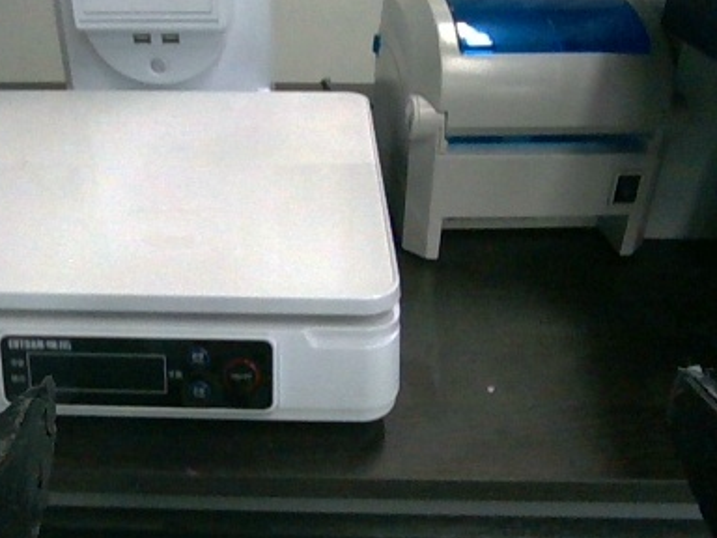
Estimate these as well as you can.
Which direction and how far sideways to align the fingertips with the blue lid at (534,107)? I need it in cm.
right by 14.6 centimeters
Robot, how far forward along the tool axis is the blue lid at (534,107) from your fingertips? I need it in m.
0.386 meters
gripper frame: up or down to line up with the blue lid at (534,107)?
down
